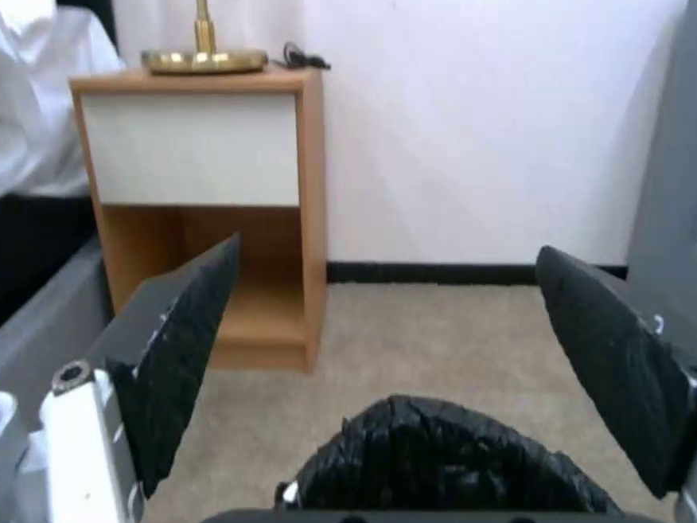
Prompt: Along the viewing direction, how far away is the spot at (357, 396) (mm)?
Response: about 754 mm

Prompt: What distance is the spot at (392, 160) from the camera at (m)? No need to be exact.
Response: about 1.00 m

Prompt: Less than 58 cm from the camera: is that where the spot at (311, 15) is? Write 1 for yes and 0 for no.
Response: 0

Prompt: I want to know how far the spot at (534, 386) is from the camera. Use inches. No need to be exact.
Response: about 30 in

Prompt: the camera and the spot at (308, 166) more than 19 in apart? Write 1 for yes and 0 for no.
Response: 1

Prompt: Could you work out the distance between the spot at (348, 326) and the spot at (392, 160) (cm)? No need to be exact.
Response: about 34 cm

